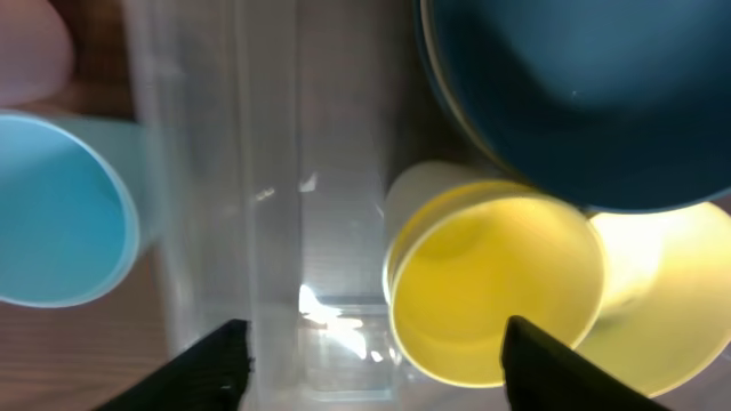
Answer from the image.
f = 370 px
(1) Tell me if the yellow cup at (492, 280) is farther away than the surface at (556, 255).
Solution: yes
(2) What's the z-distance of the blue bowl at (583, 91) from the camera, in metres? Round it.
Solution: around 0.19 m
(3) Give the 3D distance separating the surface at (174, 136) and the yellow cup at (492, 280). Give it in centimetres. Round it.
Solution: around 19 cm
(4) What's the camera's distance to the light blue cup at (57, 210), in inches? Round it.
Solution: around 7 in
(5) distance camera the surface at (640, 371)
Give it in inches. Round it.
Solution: around 8 in
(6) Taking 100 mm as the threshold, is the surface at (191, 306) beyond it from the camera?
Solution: yes
